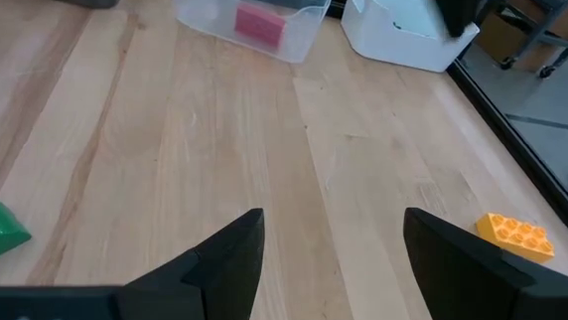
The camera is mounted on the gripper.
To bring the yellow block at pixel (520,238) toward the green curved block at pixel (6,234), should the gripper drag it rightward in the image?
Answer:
no
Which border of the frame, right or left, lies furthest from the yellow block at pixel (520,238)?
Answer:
left
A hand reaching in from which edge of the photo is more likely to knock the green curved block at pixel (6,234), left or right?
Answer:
left
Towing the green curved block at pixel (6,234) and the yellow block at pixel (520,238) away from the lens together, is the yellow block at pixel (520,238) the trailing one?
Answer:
no
